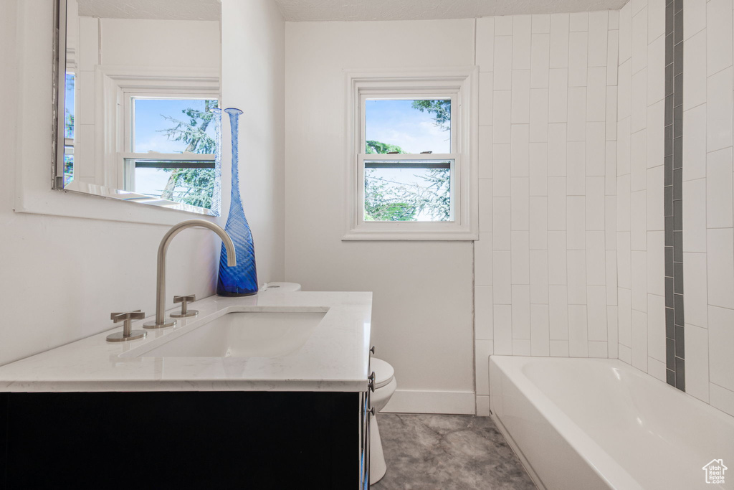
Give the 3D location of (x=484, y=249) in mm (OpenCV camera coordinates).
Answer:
(709, 26, 2039)

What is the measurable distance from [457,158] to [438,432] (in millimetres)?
1602

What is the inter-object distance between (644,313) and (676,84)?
114 centimetres

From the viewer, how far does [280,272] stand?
2049mm

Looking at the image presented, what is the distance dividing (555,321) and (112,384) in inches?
84.5

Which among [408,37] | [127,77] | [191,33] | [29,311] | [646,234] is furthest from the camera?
[408,37]

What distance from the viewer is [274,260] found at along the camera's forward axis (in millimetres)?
1944

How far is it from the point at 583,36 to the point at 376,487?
263 centimetres

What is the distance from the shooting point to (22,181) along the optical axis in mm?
594

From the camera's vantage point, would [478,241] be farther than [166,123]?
Yes

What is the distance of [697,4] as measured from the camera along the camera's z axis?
1471mm

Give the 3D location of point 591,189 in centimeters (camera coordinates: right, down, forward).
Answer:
(133, -33, 200)

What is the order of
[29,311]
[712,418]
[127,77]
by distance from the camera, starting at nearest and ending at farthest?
[29,311] → [127,77] → [712,418]

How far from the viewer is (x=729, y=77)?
1327mm

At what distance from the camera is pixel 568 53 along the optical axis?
2.00 m

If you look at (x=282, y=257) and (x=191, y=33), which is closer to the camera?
(x=191, y=33)

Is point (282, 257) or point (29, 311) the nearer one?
point (29, 311)

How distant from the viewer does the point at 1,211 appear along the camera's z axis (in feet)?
1.87

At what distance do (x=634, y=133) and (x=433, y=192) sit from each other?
44.4 inches

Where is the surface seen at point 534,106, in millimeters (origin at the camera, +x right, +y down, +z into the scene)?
(1001, -827, 2016)

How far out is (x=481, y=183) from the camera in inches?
80.3

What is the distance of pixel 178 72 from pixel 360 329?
3.14ft

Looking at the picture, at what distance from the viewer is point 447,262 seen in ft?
6.77
